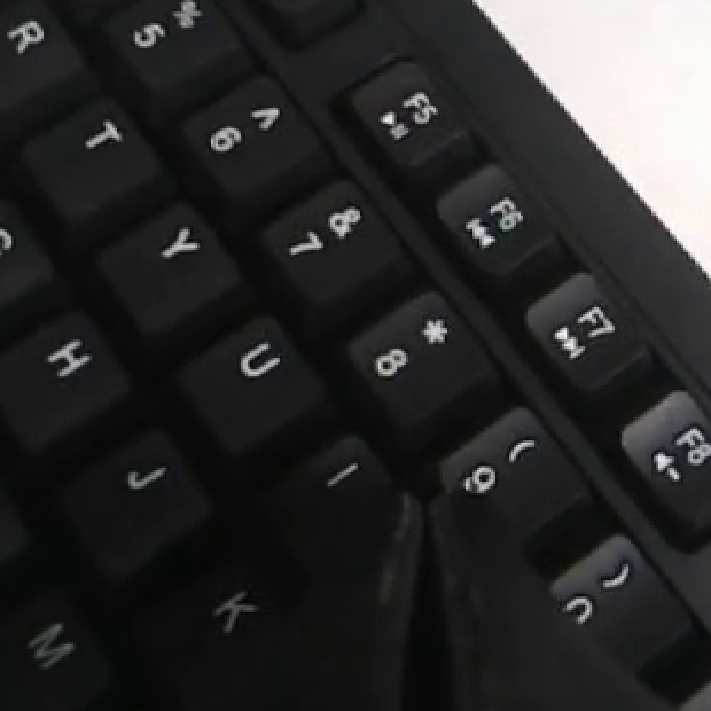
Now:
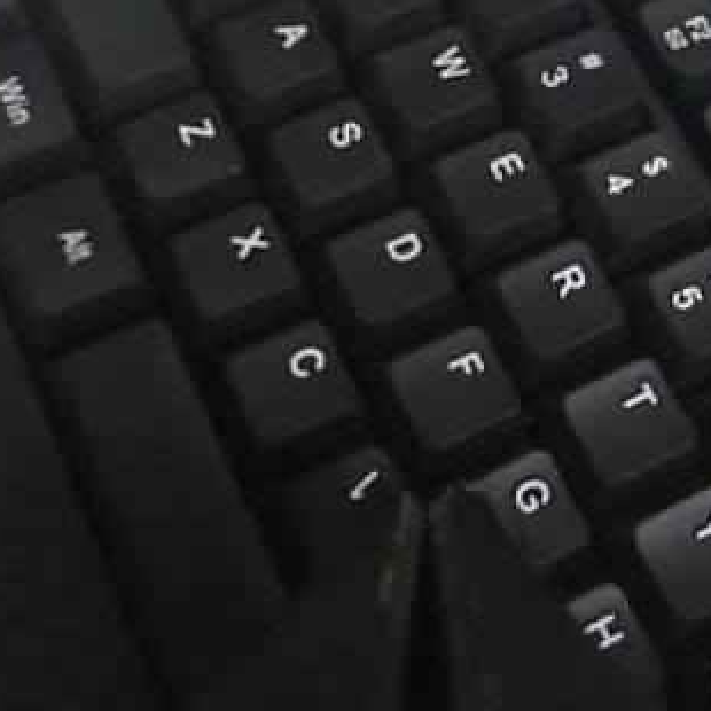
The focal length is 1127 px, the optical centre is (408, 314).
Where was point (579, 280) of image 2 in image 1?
[36, 32]
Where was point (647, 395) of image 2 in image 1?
[110, 132]
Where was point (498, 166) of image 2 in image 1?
out of view
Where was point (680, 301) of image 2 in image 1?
[141, 37]
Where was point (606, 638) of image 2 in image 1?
[71, 366]
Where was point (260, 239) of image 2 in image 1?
out of view
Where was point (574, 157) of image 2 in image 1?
out of view
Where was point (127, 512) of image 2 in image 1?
out of view
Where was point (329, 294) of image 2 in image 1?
out of view
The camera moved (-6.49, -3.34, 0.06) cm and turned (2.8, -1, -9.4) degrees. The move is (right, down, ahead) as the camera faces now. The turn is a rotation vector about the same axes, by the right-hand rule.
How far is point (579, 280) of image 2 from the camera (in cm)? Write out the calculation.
In image 1: (36, 32)
Lens distortion: small
Without the rotation = (36, 32) rotated by (-2.8, 1, 9.4) degrees = (108, 37)
Shift in x = 108 − 579 = -471 px
Pixels from centre = 108 − 408 = -300 px
Depth = (focal length × move right − pixels from centre × move ahead) / shift = (1127 × (-6.49) − (-300) × 0.06) / (-471) = (-7314.23 − (-18)) / (-471) = -7296.23 / (-471) = 15.5 cm
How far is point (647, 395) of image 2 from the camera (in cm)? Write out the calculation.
In image 1: (110, 132)
Lens distortion: small
Without the rotation = (110, 132) rotated by (-2.8, 1, 9.4) degrees = (162, 145)
Shift in x = 162 − 647 = -485 px
Pixels from centre = 162 − 408 = -246 px
Depth = (focal length × move right − pixels from centre × move ahead) / shift = (1127 × (-6.49) − (-246) × 0.06) / (-485) = (-7314.23 − (-14.76)) / (-485) = -7299.47 / (-485) = 15.1 cm
